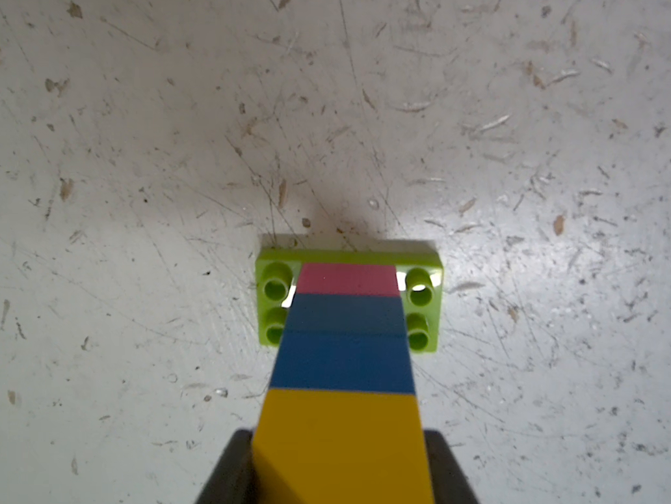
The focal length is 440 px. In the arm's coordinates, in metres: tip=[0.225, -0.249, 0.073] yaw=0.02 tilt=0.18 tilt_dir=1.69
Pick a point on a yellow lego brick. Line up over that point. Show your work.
Yellow lego brick: at (346, 502)
Where the gripper would land: (341, 301)
Error right in the picture ≈ 0.002 m
Error up in the picture ≈ 0.016 m (measured in the arm's xy plane; from this camera angle, the point appears below the landing spot)
Picture right, in the arm's axes = (cos(yaw), sin(yaw)) = (cos(0.02), sin(0.02)) = (1.000, 0.020)
Picture up, in the arm's axes = (-sin(yaw), cos(yaw)) = (-0.020, 1.000)
Move = error right × picture right + error up × picture up = 0.002 × (1.000, 0.020) + 0.016 × (-0.020, 1.000) = (0.002, 0.016) m
New position = tip + move = (0.225, -0.249) + (0.002, 0.016) = (0.227, -0.233) m
Distance to move = √(0.002² + 0.016²) = 0.016 m
Lined up to begin with (within 0.02 m)? 0.016 < 0.02, so yes
